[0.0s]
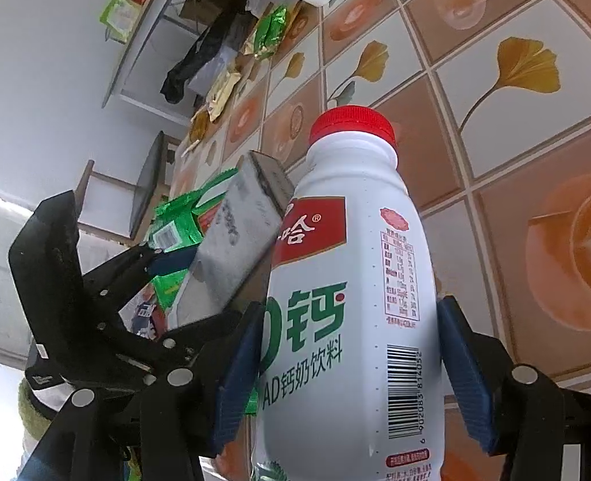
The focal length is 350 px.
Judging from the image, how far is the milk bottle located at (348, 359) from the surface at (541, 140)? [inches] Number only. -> 5
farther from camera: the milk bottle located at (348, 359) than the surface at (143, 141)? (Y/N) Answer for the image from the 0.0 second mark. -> N
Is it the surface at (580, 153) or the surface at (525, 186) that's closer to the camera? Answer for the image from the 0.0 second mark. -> surface at (580, 153)
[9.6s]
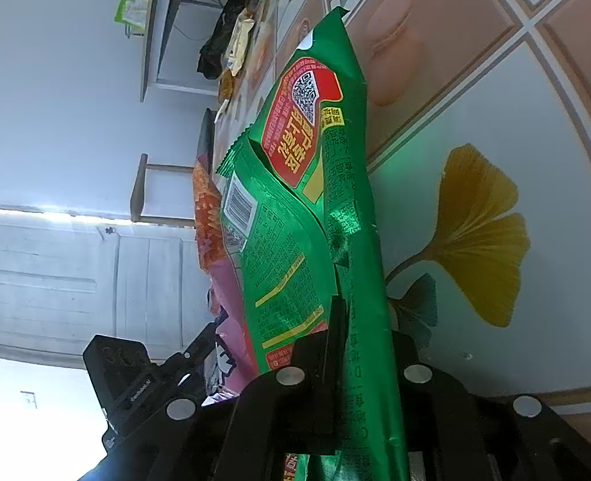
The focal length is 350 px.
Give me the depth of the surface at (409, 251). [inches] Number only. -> 5
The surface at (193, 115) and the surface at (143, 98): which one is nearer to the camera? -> surface at (143, 98)
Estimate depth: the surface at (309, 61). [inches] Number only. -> 5
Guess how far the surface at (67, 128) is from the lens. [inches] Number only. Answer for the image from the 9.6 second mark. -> 68
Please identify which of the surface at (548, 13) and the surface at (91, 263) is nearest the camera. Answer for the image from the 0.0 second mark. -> surface at (548, 13)
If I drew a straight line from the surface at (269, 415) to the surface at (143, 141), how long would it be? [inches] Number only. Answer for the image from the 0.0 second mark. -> 83
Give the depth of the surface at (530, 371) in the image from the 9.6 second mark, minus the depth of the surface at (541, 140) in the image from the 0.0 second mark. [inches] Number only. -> -2
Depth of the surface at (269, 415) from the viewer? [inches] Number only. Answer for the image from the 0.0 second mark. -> 4
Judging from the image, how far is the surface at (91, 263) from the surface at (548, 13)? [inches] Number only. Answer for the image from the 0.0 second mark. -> 86
